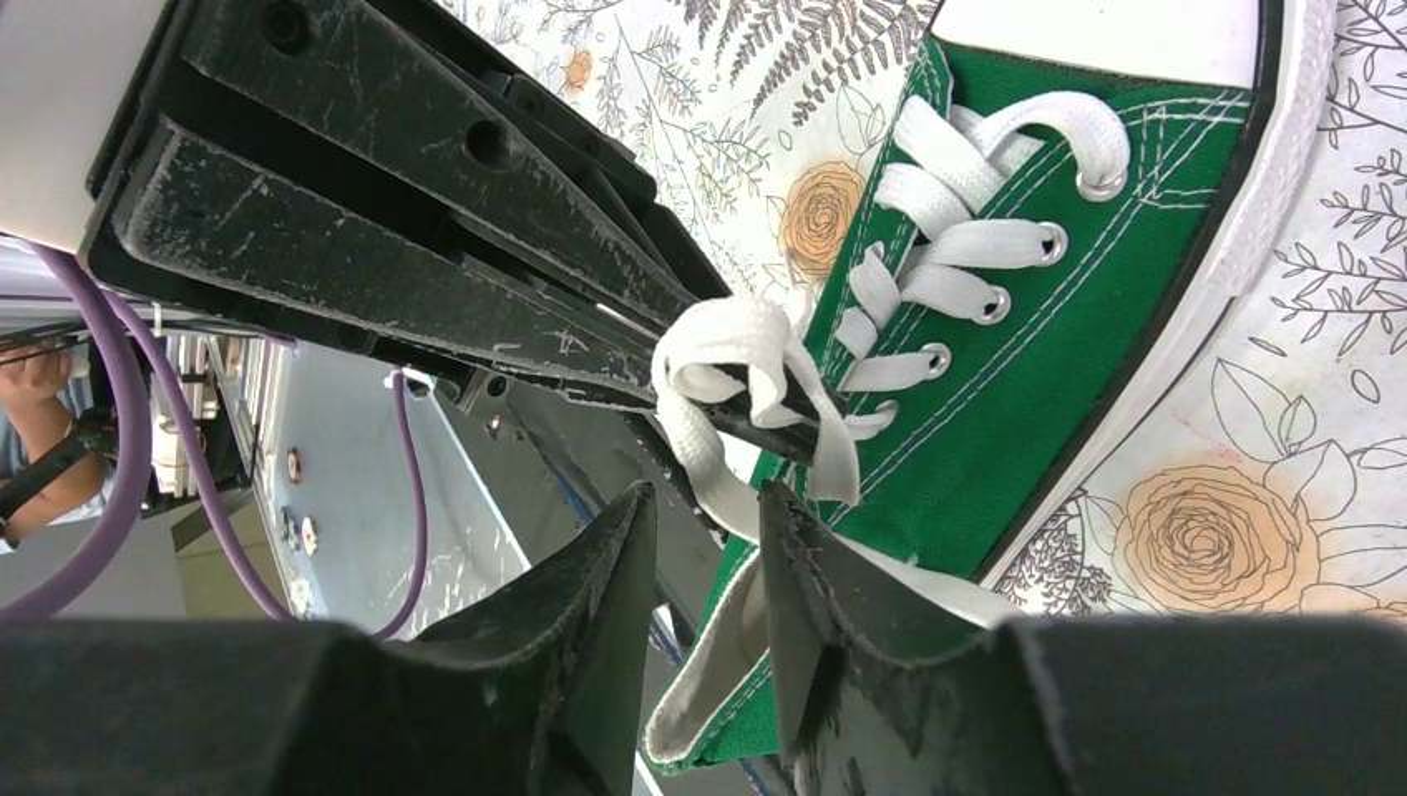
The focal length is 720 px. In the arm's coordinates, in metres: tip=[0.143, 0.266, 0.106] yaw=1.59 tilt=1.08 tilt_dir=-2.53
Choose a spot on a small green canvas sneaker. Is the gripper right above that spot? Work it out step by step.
Small green canvas sneaker: at (1092, 166)
Going straight down, the gripper lands at: (710, 493)
Gap right in the image ≈ 0.055 m
Gap up in the image ≈ 0.067 m
Image right, in the arm's axes = (cos(yaw), sin(yaw)) = (cos(1.59), sin(1.59)) = (-0.019, 1.000)
Image up, in the arm's axes = (-sin(yaw), cos(yaw)) = (-1.000, -0.019)
Move = gap right × image right + gap up × image up = 0.055 × (-0.019, 1.000) + 0.067 × (-1.000, -0.019) = (-0.068, 0.054) m
Target = tip + move = (0.143, 0.266) + (-0.068, 0.054) = (0.075, 0.320) m
Distance to move = √((-0.068)² + 0.054²) = 0.087 m
Lined up (within 0.02 m)? 0.087 ≥ 0.02, so no
